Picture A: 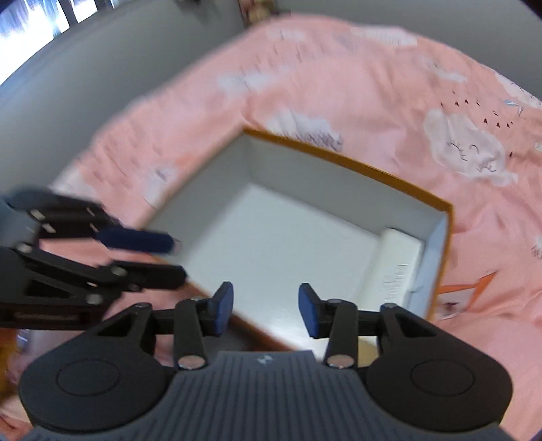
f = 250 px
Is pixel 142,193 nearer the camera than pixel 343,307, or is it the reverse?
Pixel 343,307
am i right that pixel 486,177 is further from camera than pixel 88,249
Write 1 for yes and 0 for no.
0
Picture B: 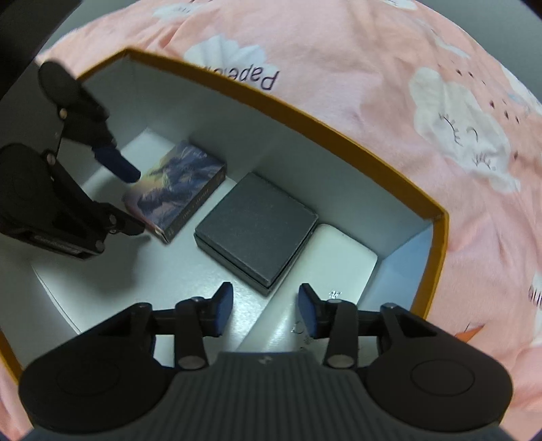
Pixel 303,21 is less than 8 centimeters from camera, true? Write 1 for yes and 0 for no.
0
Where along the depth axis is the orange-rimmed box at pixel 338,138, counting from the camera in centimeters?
12.1 centimeters
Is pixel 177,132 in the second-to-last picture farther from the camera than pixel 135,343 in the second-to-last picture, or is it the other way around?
Pixel 177,132 in the second-to-last picture
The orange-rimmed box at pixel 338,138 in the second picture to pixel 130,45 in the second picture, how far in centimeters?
29.4 centimeters
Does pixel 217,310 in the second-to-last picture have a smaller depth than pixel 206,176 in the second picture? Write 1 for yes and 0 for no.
1
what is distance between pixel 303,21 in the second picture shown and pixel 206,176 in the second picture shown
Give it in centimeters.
16.2 centimeters
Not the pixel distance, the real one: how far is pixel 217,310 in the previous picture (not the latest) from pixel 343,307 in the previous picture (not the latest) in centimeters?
5.1 centimeters
